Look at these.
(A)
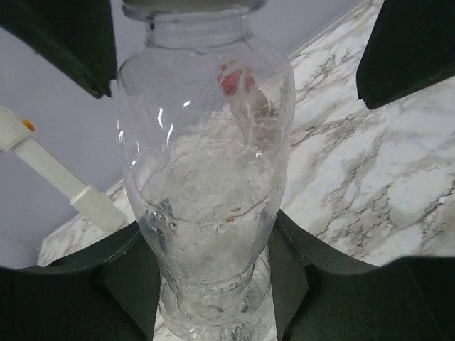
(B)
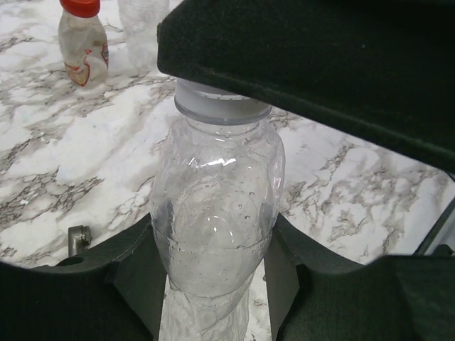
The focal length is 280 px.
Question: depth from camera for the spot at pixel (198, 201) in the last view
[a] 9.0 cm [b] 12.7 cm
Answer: [a] 9.0 cm

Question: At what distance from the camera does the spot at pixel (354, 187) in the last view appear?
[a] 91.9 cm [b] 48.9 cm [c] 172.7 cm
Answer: [b] 48.9 cm

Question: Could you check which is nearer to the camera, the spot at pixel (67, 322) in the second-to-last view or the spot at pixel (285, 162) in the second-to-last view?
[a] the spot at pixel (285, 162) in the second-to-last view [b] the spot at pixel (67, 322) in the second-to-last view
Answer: [b] the spot at pixel (67, 322) in the second-to-last view

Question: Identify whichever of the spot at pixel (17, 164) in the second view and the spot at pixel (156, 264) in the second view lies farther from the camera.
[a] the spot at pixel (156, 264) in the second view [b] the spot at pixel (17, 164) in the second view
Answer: [b] the spot at pixel (17, 164) in the second view

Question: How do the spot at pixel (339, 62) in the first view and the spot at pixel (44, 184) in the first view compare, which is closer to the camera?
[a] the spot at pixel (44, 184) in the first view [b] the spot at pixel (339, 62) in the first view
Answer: [b] the spot at pixel (339, 62) in the first view

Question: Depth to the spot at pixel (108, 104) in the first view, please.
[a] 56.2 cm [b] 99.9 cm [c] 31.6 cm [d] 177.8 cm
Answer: [a] 56.2 cm

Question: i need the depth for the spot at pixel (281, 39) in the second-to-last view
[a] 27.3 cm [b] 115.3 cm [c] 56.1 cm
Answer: [c] 56.1 cm

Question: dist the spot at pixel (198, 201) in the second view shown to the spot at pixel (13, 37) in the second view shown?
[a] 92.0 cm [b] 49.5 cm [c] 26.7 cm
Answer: [b] 49.5 cm

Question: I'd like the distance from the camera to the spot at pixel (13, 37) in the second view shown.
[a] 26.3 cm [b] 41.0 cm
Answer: [b] 41.0 cm

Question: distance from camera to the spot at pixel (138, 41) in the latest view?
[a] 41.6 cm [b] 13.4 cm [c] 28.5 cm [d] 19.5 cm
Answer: [a] 41.6 cm

